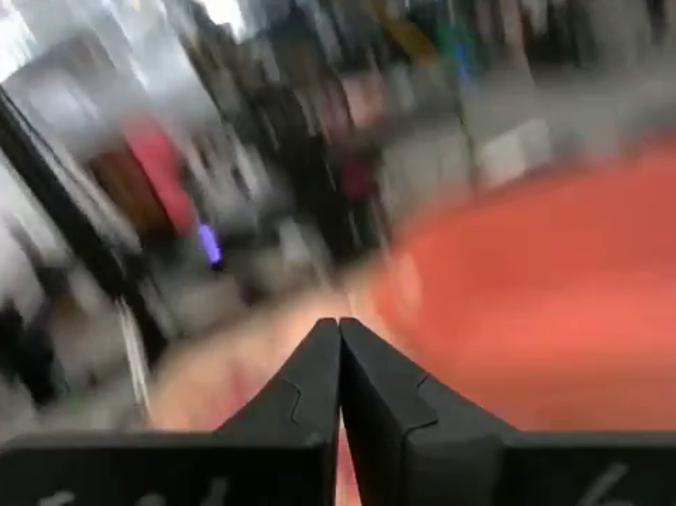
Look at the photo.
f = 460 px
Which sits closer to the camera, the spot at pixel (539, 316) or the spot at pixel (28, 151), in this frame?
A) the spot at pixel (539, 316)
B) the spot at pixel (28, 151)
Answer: A
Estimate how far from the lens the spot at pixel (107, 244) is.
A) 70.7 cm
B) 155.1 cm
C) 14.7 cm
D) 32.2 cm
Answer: A
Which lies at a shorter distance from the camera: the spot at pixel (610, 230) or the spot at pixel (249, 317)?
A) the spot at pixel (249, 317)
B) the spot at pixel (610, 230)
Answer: B
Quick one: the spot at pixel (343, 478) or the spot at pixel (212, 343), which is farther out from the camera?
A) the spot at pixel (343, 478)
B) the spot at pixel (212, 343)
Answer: B
